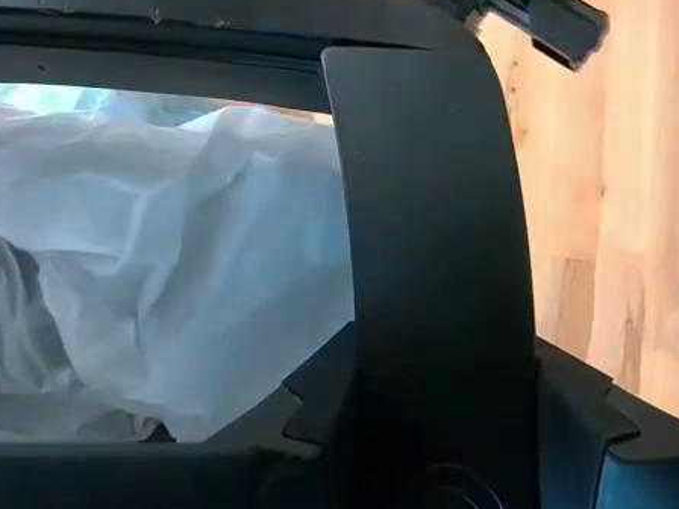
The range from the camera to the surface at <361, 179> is 8.1 cm.
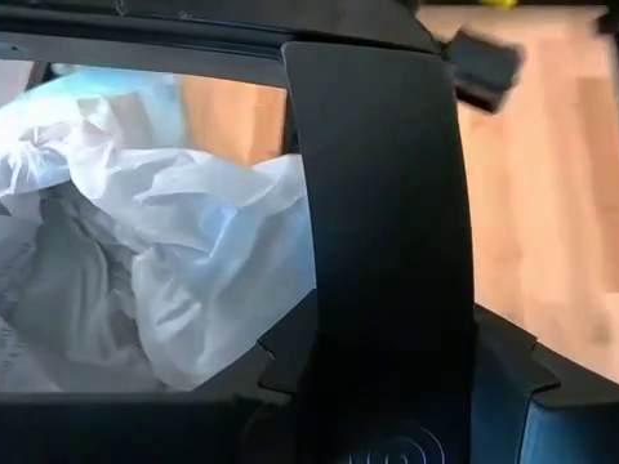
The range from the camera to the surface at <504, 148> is 48.6 cm.
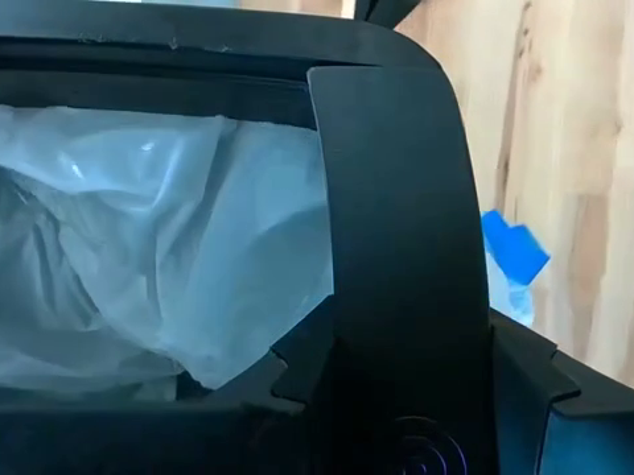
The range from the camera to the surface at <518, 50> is 39.2 cm.
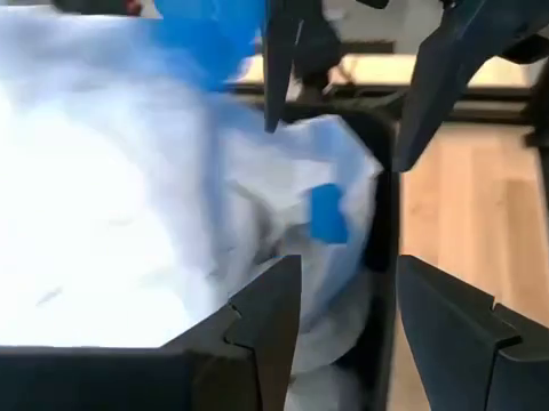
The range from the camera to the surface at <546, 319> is 41.0 cm.
